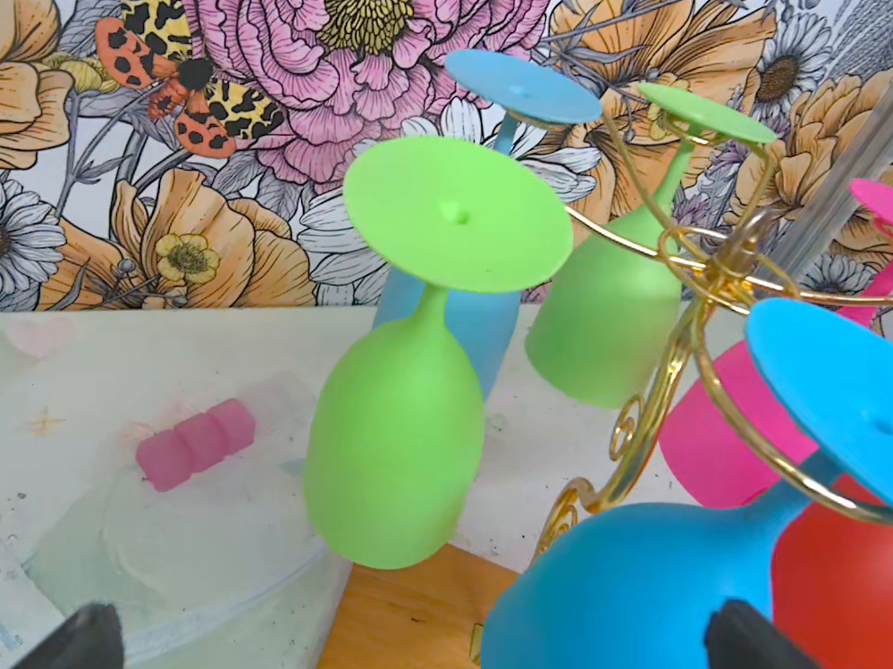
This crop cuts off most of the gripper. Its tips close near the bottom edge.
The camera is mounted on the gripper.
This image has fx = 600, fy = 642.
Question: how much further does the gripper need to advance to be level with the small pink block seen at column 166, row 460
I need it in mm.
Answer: 300 millimetres.

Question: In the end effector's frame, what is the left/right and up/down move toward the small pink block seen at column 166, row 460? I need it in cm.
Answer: Left 19.5 centimetres and down 22.4 centimetres.

